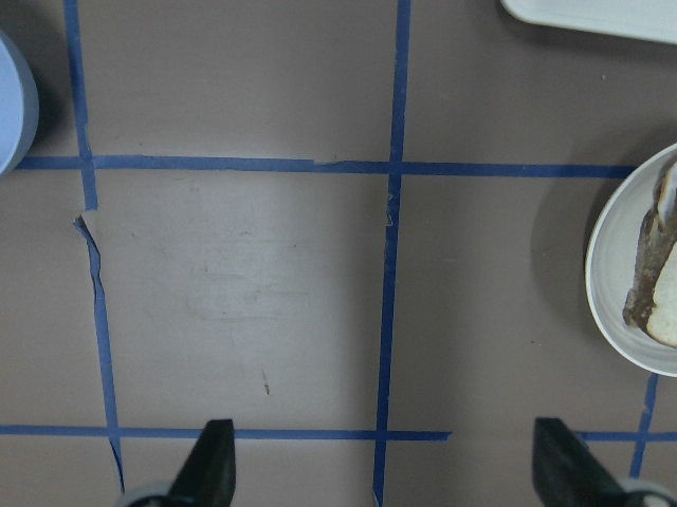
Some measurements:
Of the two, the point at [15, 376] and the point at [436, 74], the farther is the point at [15, 376].
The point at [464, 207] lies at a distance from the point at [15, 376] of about 40.9 centimeters.
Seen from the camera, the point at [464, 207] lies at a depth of 39.3 centimeters.
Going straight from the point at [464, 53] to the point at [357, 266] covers 18.2 centimeters.
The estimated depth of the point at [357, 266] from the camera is 40.4 centimeters.
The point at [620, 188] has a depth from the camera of 36.3 centimeters.
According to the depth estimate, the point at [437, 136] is 37.8 centimeters from the camera.
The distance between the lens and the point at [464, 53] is 36.3 centimeters.
